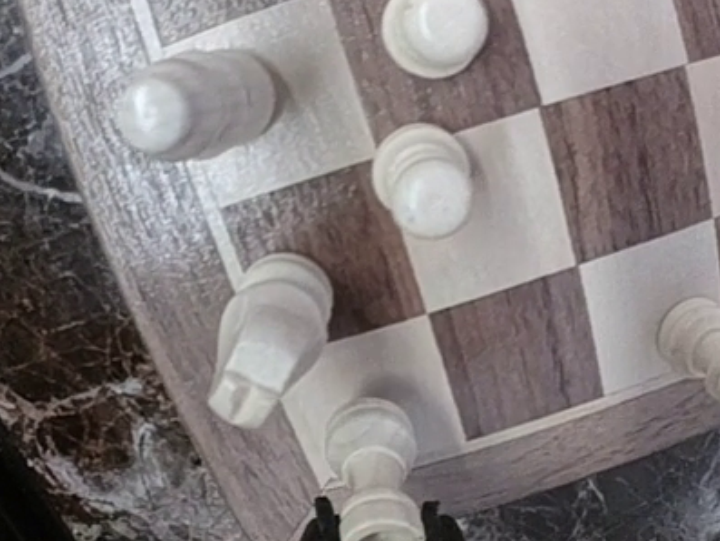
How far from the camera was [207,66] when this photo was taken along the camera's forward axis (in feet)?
0.24

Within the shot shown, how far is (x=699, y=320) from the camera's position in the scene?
0.11 meters

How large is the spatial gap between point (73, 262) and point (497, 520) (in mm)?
132

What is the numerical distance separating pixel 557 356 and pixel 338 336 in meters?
0.04

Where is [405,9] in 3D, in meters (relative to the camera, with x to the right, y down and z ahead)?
(0.007, -0.040, 0.089)

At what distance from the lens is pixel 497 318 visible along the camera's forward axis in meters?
0.12

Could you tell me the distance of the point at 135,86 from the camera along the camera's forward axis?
0.205ft

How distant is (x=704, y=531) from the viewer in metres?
0.17

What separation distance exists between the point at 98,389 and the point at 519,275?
0.11m

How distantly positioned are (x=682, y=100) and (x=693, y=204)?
0.02m

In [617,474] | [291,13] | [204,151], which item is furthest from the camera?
[617,474]

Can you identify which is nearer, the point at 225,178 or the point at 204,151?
the point at 204,151

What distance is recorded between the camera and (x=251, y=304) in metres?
0.09

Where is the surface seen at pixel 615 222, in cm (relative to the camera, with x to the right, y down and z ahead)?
(4.8, -0.9, 10.9)

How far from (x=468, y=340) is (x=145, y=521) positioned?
0.374 ft

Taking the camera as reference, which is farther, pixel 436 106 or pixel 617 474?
pixel 617 474

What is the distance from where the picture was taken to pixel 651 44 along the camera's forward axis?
9.7 centimetres

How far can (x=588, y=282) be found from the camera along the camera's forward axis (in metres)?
0.11

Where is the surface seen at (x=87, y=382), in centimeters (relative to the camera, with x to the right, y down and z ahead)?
(-7.1, 3.0, 15.0)

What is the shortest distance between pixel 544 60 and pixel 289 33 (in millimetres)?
44

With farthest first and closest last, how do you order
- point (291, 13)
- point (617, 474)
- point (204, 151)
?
point (617, 474)
point (291, 13)
point (204, 151)

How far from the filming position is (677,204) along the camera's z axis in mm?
107

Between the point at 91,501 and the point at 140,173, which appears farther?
the point at 91,501
